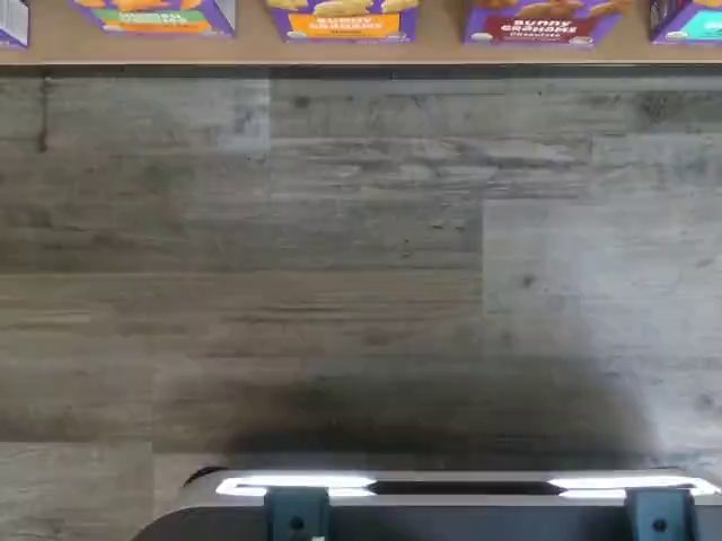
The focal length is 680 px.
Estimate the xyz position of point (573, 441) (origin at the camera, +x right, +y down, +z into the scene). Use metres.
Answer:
(0.235, 0.184, 0.793)

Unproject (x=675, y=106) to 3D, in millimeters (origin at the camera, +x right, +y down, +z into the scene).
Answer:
(349, -202, 786)

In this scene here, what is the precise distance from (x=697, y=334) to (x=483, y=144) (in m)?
0.329

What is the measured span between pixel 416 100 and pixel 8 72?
48.2 cm

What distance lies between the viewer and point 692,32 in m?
0.689

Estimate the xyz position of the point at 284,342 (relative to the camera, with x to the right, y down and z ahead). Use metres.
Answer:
(-0.101, 0.070, 0.800)

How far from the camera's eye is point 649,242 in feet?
2.585

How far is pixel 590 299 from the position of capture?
790 mm

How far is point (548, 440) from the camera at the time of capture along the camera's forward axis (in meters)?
0.793

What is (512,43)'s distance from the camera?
0.708 meters

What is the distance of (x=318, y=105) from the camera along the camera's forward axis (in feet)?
2.614

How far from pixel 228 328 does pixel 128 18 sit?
0.346m

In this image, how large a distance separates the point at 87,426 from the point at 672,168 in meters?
0.745

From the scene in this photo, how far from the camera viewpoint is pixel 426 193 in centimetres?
79.4

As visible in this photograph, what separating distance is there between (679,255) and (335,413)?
1.436 ft

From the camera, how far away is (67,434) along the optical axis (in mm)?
808

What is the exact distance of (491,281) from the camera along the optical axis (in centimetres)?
79.3

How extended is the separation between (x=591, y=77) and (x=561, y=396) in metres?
0.370
